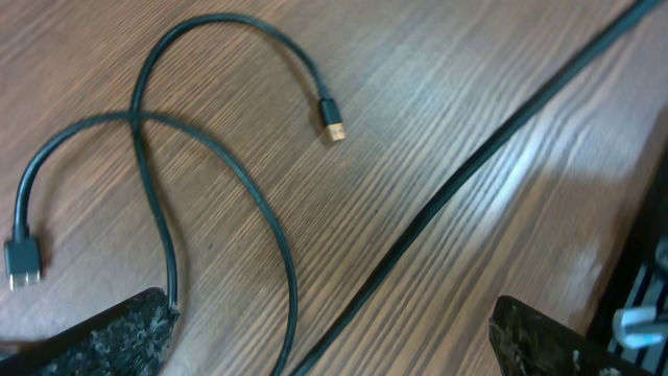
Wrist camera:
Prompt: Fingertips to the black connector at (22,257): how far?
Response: about 19.9 cm

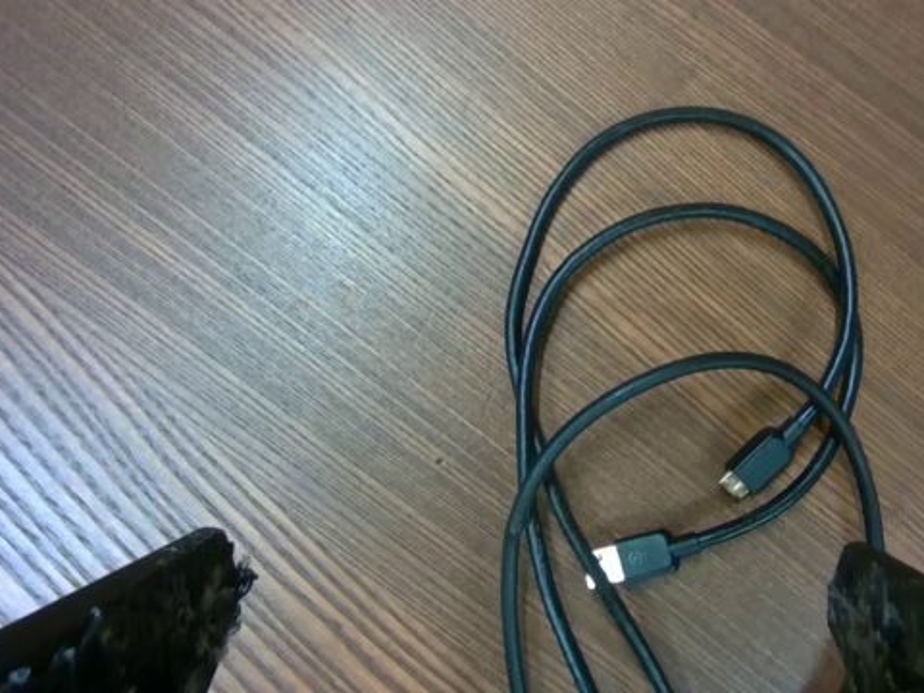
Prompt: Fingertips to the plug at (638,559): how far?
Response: about 12.7 cm

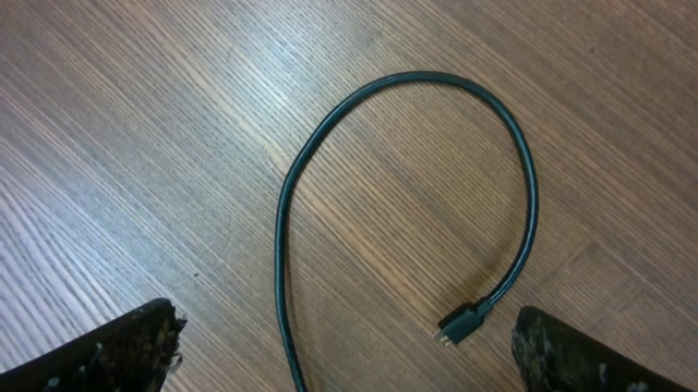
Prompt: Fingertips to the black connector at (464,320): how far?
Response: about 11.8 cm

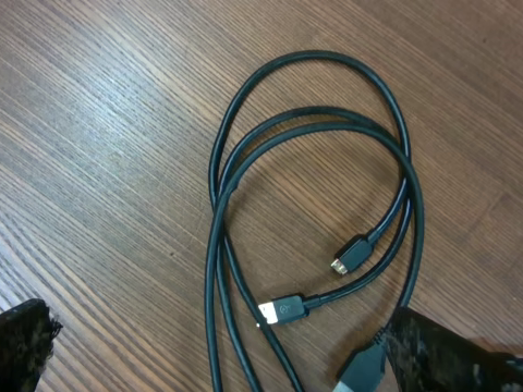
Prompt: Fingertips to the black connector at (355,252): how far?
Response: about 14.4 cm

